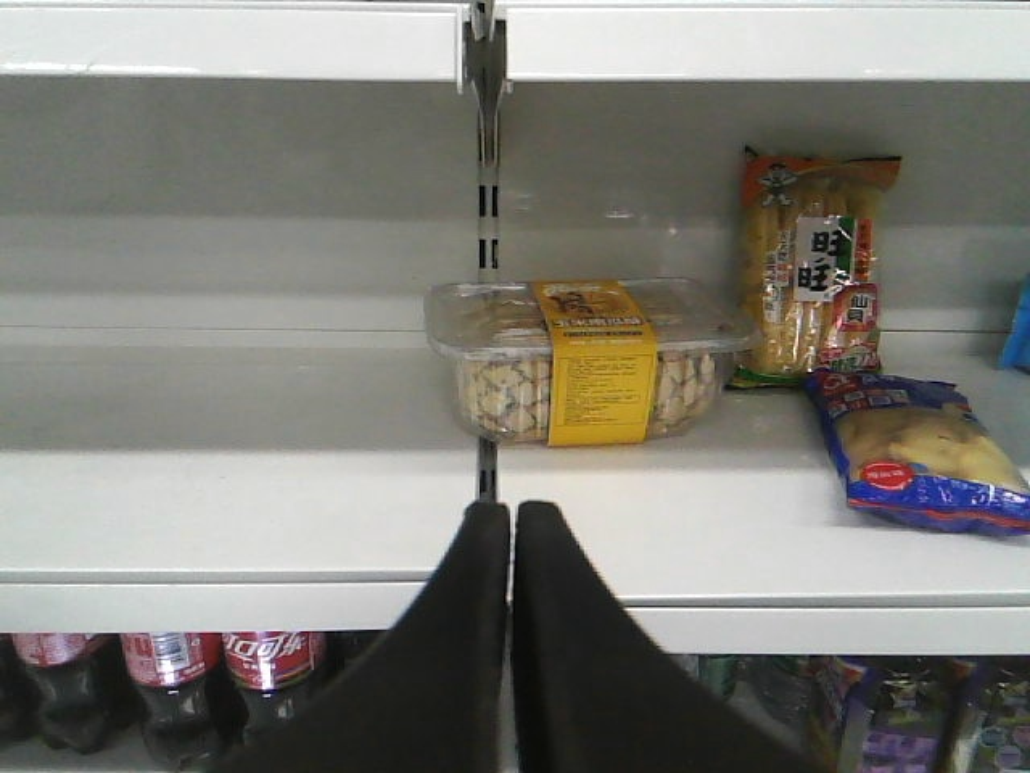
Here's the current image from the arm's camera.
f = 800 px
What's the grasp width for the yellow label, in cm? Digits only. 7.3
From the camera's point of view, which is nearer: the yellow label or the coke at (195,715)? yellow label
